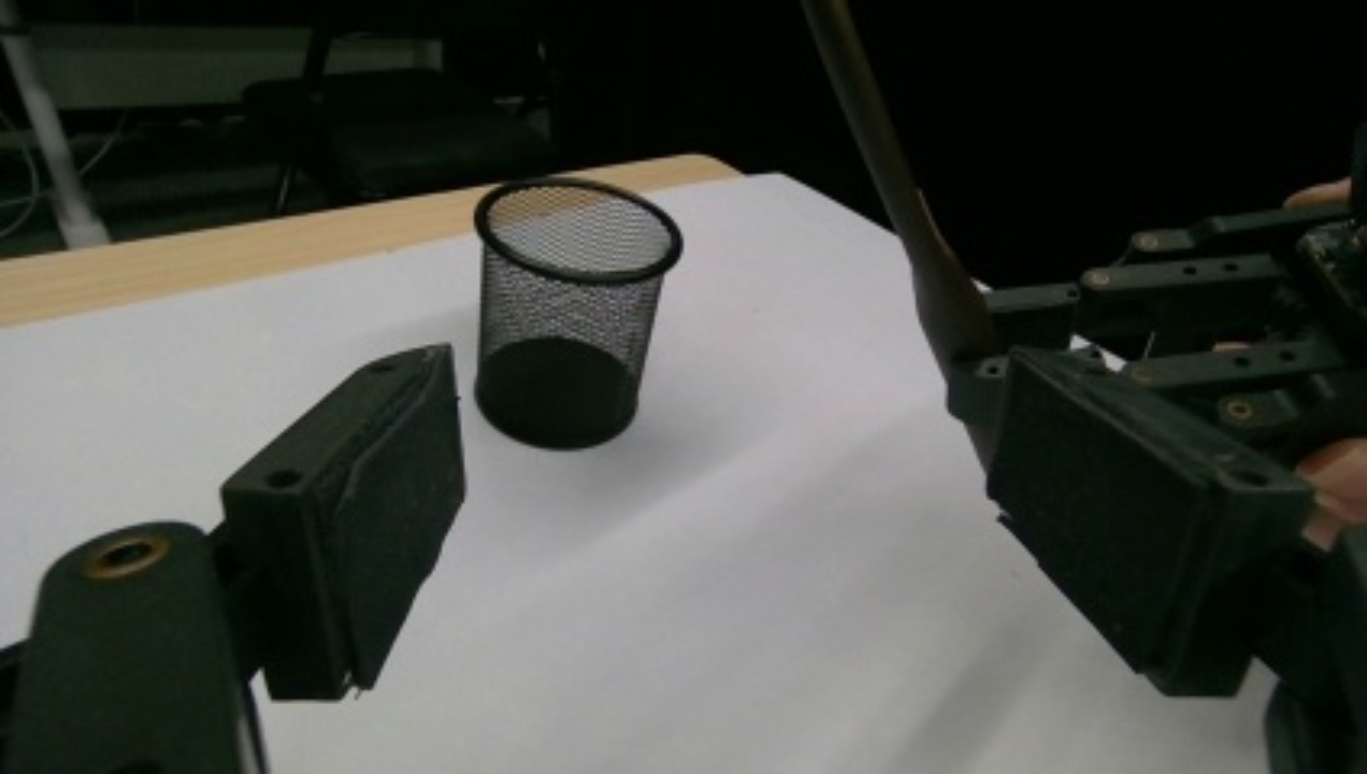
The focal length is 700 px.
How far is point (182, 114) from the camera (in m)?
1.686
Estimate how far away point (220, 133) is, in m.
1.785
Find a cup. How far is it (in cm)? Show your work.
Location: (581, 240)
Endpoints: (578, 178), (578, 446)
Apparent span = 446 - 178 = 268 px
Actual span ~ 12.8 cm
Depth = focal length * actual span / apparent span = 700 * 12.8 / 268 = 33.4 cm
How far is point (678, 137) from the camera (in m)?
1.530
